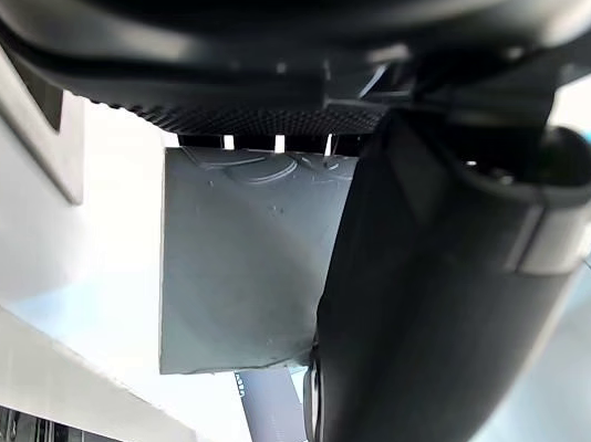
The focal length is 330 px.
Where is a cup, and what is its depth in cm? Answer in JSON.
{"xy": [237, 263], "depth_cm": 9.2}
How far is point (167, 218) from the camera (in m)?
0.087
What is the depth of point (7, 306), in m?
0.088
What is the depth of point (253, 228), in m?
0.094
